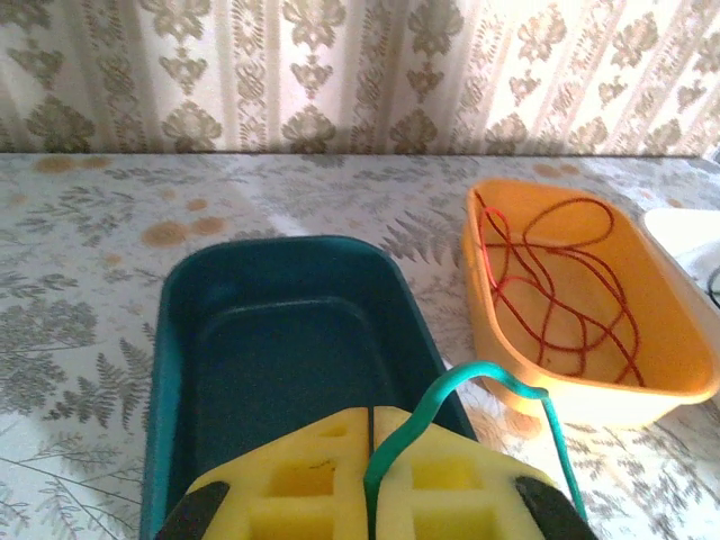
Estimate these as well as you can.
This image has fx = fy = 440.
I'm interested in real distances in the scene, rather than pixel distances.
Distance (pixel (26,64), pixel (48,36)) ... 41 mm.
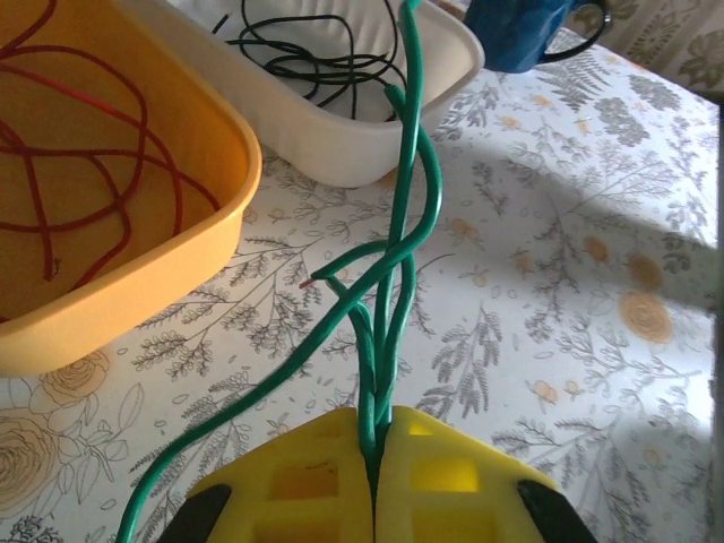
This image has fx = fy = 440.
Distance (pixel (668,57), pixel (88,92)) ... 605 mm.
